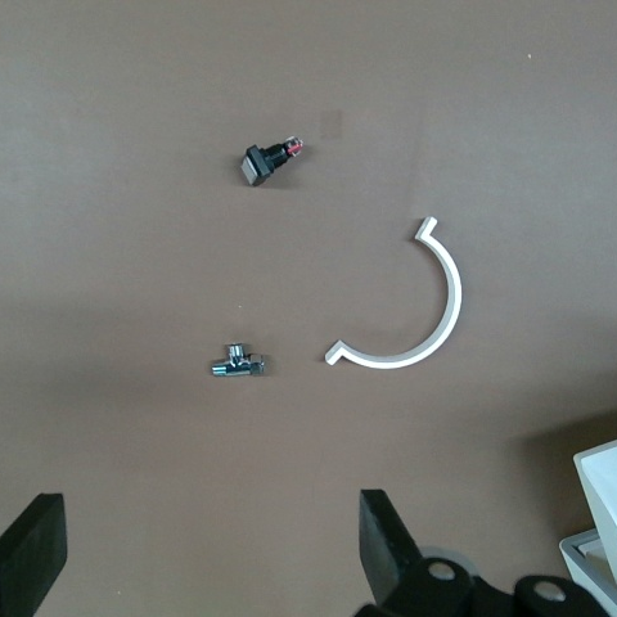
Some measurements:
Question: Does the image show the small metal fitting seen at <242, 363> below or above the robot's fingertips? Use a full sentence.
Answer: The small metal fitting seen at <242, 363> appears above the robot's fingertips in the image.

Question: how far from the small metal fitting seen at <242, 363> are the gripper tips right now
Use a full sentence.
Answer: The Euclidean distance from the gripper fingertips to the small metal fitting seen at <242, 363> is 40.9 centimetres.

